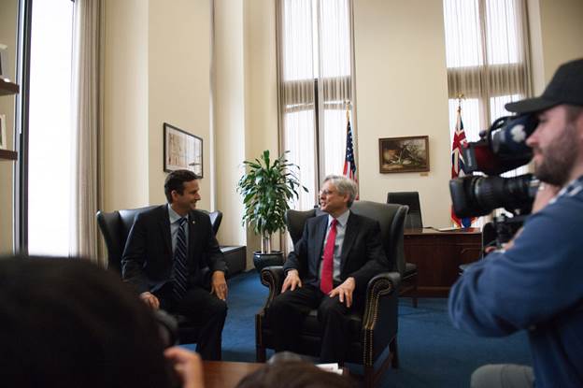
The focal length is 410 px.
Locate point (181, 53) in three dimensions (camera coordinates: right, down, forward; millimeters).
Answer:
(-1374, -1753, 5090)

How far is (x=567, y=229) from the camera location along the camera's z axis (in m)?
0.81

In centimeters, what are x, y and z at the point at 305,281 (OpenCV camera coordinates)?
(9, 56, 260)

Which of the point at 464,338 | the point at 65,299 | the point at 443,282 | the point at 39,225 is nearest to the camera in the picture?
the point at 65,299

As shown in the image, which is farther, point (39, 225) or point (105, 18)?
point (105, 18)

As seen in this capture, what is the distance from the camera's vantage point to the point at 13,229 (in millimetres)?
3260

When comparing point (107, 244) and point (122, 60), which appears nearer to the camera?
point (107, 244)

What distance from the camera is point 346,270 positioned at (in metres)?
2.47

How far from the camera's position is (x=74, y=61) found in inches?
154

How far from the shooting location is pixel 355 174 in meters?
6.56

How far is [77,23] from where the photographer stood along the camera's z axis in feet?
13.1

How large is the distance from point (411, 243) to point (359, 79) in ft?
11.3

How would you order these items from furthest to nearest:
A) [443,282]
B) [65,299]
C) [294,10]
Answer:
[294,10] → [443,282] → [65,299]

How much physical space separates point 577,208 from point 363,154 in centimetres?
597

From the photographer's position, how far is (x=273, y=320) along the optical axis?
228 cm

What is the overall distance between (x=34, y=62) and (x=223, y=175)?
3.21 m

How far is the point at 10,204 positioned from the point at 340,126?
4.91m

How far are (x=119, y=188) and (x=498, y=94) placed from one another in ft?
19.2

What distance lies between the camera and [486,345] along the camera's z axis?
288cm

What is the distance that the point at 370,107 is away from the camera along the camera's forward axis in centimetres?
666

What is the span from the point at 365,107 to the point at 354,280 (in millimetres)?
4878

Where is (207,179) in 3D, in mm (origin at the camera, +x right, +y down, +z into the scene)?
(-1186, -199, 5770)
